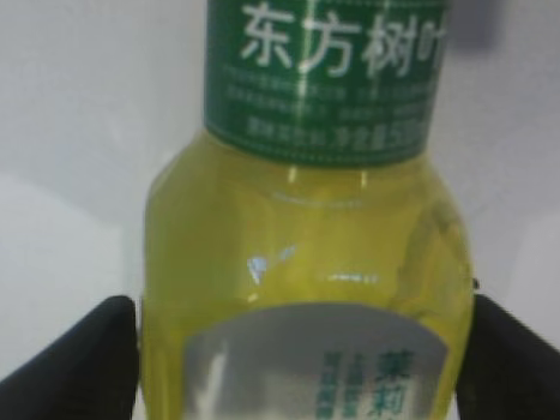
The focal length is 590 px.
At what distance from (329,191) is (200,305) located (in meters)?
0.03

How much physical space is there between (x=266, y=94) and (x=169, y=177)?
0.06m

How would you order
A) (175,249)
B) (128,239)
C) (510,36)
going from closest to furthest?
(175,249), (510,36), (128,239)

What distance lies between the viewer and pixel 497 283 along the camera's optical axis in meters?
0.16

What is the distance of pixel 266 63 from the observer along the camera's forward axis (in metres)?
0.08

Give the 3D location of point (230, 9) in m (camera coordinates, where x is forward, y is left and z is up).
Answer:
(0.086, 0.007, 0.029)

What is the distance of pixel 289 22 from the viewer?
0.08 m

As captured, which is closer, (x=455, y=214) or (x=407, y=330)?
(x=407, y=330)

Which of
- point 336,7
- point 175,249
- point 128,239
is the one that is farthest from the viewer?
point 128,239

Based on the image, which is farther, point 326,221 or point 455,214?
point 455,214

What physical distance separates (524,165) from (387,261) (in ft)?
0.24

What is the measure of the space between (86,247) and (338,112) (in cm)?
9.2

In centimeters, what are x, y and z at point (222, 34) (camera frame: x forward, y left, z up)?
(8.9, 0.9, 2.7)

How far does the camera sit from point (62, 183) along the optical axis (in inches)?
5.63

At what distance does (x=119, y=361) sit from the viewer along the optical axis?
0.11 metres

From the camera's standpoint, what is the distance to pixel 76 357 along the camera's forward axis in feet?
0.31

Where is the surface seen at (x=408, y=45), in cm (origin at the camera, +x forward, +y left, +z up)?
(8.1, -1.8, 2.3)

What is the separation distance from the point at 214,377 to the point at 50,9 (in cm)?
8.4

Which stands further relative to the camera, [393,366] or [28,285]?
[28,285]

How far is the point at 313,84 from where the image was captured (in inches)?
3.25

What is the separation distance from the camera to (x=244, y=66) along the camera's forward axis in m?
0.09

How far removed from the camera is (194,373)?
9.6 centimetres
